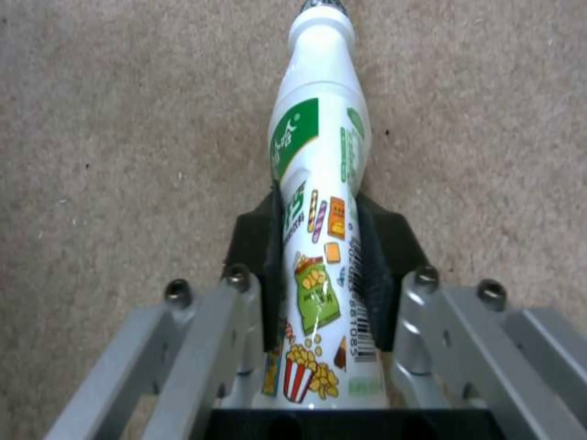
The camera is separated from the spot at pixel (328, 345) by 93 mm.
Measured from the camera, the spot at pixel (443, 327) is 74 mm away.
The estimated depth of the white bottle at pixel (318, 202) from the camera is 112 mm.
